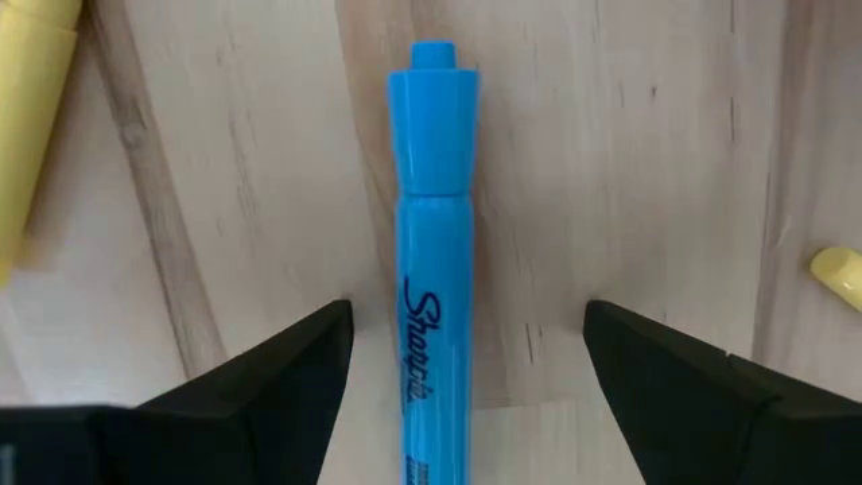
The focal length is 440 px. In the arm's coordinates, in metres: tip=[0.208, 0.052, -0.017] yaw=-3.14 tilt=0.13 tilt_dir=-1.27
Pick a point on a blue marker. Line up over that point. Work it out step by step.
Blue marker: at (435, 88)
Going straight down, the gripper lands at: (475, 322)
Offset right in the image ≈ -0.009 m
Offset up in the image ≈ 0.054 m
Image right, in the arm's axes = (cos(yaw), sin(yaw)) = (cos(-3.14), sin(-3.14)) = (-1.000, -0.002)
Image up, in the arm's axes = (-sin(yaw), cos(yaw)) = (0.002, -1.000)
Move = offset right · image right + offset up · image up = -0.009 · (-1.000, -0.002) + 0.054 · (0.002, -1.000) = (0.009, -0.054) m
Target = tip + move = (0.208, 0.052) + (0.009, -0.054) = (0.217, -0.002) m
Length of the move = √(0.009² + (-0.054)²) = 0.055 m
Lined up before moving (within 0.02 m)? 0.055 ≥ 0.02, so no
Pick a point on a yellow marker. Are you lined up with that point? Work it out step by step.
Yellow marker: at (24, 134)
Going straight down, the gripper lands at: (475, 322)
Offset right in the image ≈ -0.096 m
Offset up in the image ≈ 0.046 m
Image right, in the arm's axes = (cos(yaw), sin(yaw)) = (cos(-3.14), sin(-3.14)) = (-1.000, -0.002)
Image up, in the arm's axes = (-sin(yaw), cos(yaw)) = (0.002, -1.000)
Move = offset right · image right + offset up · image up = -0.096 · (-1.000, -0.002) + 0.046 · (0.002, -1.000) = (0.096, -0.046) m
Target = tip + move = (0.208, 0.052) + (0.096, -0.046) = (0.304, 0.006) m
Length of the move = √(0.096² + (-0.046)²) = 0.106 m
Lined up (within 0.02 m)? 0.106 ≥ 0.02, so no
